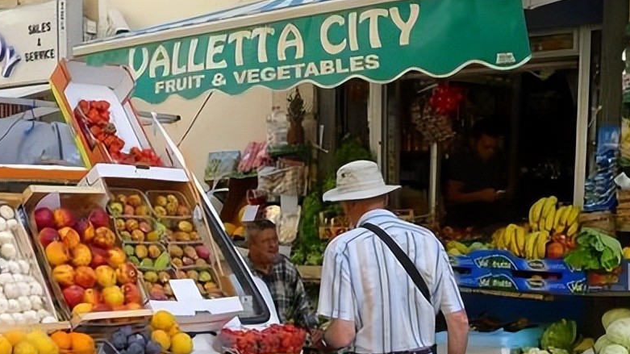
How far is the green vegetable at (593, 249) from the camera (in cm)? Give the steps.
Edge pixels: (564, 257), (623, 257)
Actual size ≈ 33.1 cm
Size in the image = 623 - 564 = 59 px
Focal length ≈ 1000 px
Distance = focal length · actual size / size in the image = 1000 · 33.1 / 59 = 561.0 cm
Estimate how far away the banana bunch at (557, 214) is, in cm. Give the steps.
Edge pixels: (528, 216), (579, 216)
Actual size ≈ 31.5 cm
Size in the image = 579 - 528 = 51 px
Distance = focal length · actual size / size in the image = 1000 · 31.5 / 51 = 617.6 cm
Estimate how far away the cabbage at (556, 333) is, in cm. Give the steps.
Edge pixels: (541, 335), (577, 335)
Actual size ≈ 21.3 cm
Size in the image = 577 - 541 = 36 px
Distance = focal length · actual size / size in the image = 1000 · 21.3 / 36 = 591.7 cm
